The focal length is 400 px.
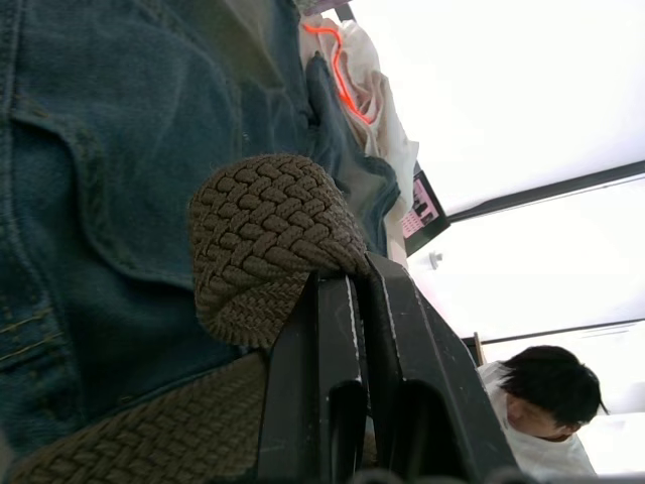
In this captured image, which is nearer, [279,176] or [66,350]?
[279,176]

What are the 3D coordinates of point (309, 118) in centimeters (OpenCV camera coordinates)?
(-1.3, -12.6, 39.8)

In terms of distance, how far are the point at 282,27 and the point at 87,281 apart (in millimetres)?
348

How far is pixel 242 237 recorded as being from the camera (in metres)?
0.08

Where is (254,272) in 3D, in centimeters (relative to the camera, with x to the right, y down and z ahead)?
(-1.4, 0.6, 7.9)

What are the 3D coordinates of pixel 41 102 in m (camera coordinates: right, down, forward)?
(-0.101, -0.051, 0.141)

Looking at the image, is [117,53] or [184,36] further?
[184,36]

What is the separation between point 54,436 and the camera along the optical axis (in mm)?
125

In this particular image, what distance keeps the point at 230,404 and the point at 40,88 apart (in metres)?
0.13

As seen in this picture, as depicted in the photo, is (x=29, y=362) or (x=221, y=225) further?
(x=29, y=362)

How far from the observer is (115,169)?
16.1 cm

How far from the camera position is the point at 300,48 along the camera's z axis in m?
0.47

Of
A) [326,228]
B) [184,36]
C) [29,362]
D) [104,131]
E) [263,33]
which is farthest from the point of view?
[263,33]

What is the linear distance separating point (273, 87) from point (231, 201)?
274mm

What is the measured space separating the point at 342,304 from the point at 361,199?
1.443ft

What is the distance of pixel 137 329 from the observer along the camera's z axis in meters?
0.16

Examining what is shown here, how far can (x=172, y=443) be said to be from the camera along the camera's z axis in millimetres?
113

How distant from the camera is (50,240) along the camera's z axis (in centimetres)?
13.6

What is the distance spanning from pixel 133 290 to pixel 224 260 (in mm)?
95

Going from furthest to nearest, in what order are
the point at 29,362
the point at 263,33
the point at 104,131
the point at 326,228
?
the point at 263,33
the point at 104,131
the point at 29,362
the point at 326,228

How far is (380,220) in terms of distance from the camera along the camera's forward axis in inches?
23.00

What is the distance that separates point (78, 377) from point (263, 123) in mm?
216

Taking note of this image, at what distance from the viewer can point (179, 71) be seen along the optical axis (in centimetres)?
21.6
